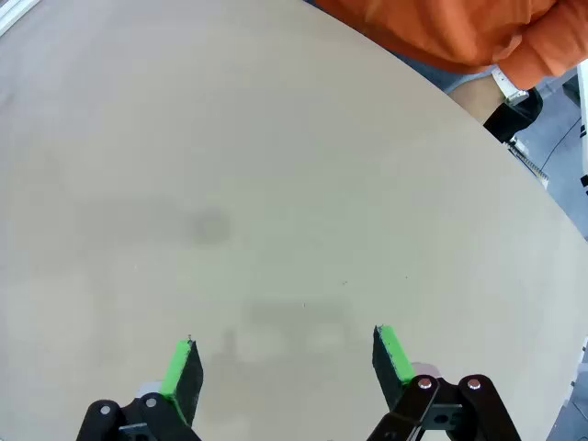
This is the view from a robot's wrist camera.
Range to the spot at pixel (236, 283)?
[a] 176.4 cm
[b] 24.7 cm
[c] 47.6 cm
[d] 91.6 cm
b
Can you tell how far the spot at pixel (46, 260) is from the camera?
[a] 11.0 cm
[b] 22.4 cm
b
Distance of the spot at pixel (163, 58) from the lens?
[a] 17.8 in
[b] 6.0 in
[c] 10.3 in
c
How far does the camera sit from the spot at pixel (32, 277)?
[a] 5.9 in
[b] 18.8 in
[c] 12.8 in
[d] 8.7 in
d
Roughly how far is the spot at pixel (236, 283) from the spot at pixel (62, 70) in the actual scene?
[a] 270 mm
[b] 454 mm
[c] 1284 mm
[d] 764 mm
a
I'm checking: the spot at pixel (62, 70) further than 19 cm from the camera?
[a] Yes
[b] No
a
